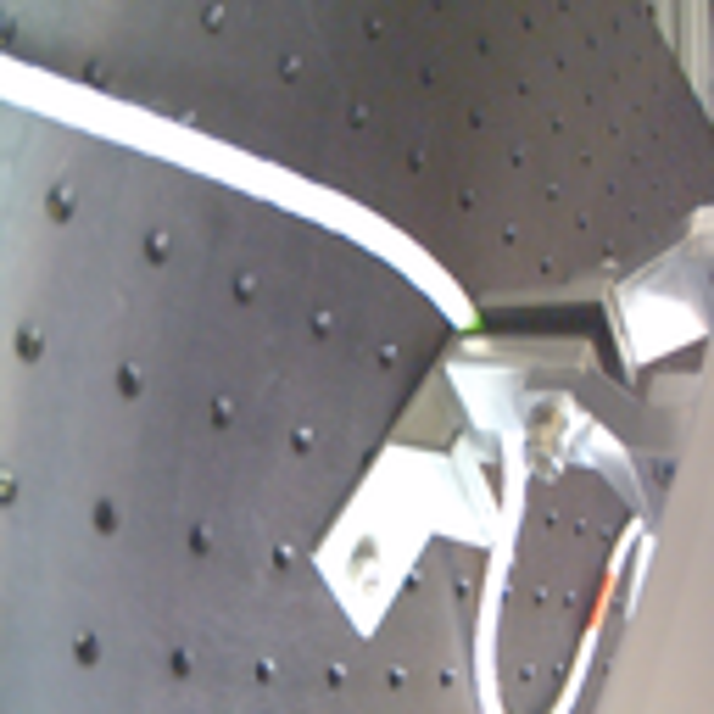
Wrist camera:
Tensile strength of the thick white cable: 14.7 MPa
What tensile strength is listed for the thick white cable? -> It's listed as 14.7 MPa.
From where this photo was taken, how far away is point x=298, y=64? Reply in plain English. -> I'd say 16.1 cm.
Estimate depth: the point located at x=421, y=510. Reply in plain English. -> 18.3 cm.
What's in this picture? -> A close-up of white cables running by a shiny metal bracket, with a dark metal surface covered in a grid of small holes or studs behind them.
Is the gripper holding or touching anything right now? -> I can't tell, since no part of the view is clearly the gripper.
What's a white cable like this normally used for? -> Carrying power or signals
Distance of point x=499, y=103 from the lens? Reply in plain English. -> I'd say 21.5 cm.
